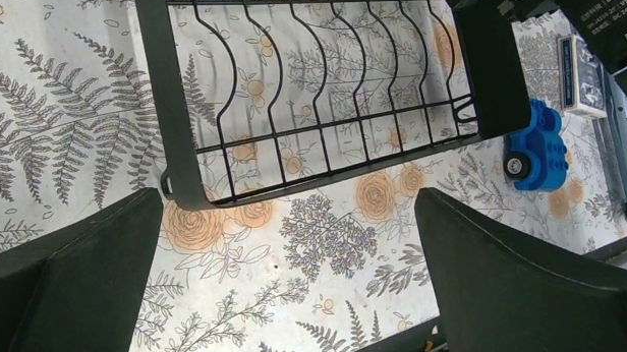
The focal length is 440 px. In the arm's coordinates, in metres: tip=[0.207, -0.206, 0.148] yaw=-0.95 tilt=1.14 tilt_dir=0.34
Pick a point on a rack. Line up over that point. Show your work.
Rack: at (321, 80)
Going straight down, the gripper lands at: (206, 200)
Error right in the picture: about 0.107 m
Error up in the picture: about 0.095 m
Picture right, in the arm's axes = (cos(yaw), sin(yaw)) = (cos(-0.95), sin(-0.95)) = (0.582, -0.813)
Picture up, in the arm's axes = (-sin(yaw), cos(yaw)) = (0.813, 0.582)
Move = error right * picture right + error up * picture up = 0.107 * (0.582, -0.813) + 0.095 * (0.813, 0.582) = (0.140, -0.032) m
Goal = tip + move = (0.207, -0.206) + (0.140, -0.032) = (0.347, -0.238) m
Length of the move = sqrt(0.140^2 + (-0.032)^2) = 0.144 m
Lined up to begin with (within 0.02 m)? 0.144 >= 0.02, so no
